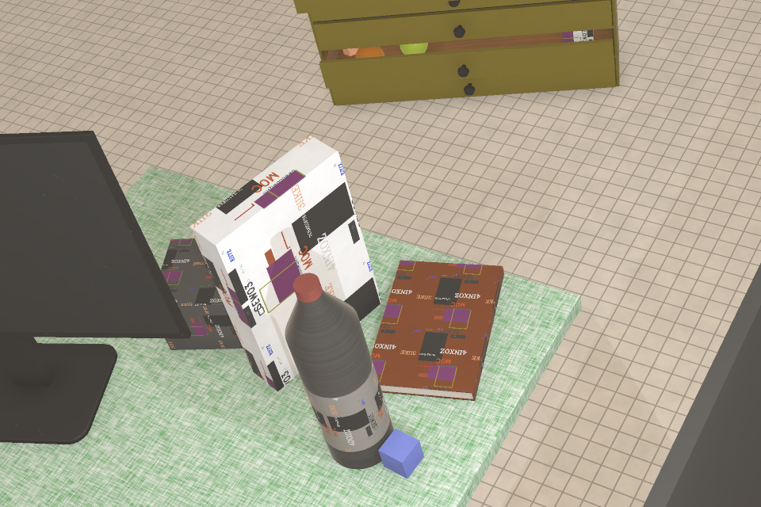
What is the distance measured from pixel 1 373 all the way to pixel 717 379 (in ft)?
3.37

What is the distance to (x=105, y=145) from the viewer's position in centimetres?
311.0

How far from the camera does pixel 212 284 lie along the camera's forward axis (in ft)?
5.37

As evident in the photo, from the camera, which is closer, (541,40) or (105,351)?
(105,351)

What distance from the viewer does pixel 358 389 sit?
1.40 meters

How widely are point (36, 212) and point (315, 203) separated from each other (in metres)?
0.34

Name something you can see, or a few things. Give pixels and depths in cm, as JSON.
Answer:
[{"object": "cube", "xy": [401, 453], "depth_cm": 146.3}, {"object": "bottle", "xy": [338, 375], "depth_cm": 136.3}]

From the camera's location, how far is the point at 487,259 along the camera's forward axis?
2.58 m

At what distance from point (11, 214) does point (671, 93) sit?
6.102ft

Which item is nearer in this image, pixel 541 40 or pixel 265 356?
pixel 265 356

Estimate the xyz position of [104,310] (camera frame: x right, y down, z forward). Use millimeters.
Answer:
(-353, 73, 1510)

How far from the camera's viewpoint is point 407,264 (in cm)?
170.6

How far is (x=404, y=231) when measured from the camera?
2684 millimetres

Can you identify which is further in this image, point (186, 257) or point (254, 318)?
point (186, 257)

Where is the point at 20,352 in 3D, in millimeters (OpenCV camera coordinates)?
(-497, 136, 1632)

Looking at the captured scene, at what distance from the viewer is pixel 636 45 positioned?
9.763 feet

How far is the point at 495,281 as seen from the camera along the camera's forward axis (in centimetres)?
165.1

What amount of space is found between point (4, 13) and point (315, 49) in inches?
43.18
